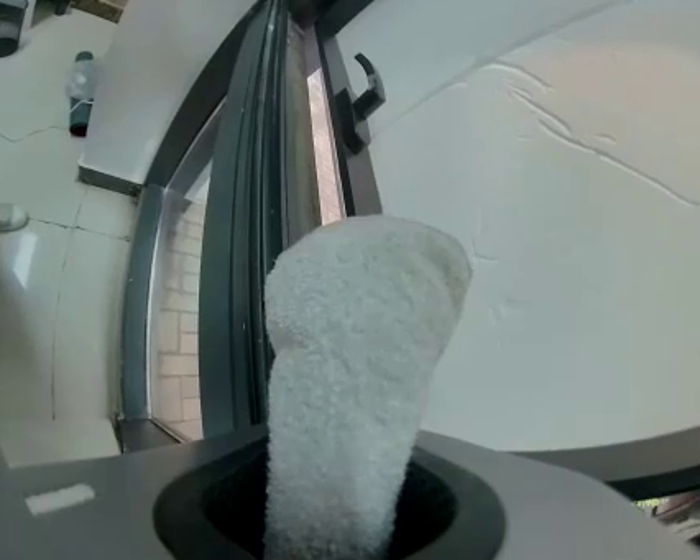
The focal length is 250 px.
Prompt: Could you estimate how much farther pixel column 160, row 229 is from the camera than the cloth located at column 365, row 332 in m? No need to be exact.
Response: 0.72 m

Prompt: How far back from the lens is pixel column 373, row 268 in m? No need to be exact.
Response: 0.07 m

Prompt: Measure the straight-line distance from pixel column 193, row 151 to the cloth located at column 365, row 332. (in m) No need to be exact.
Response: 0.97 m

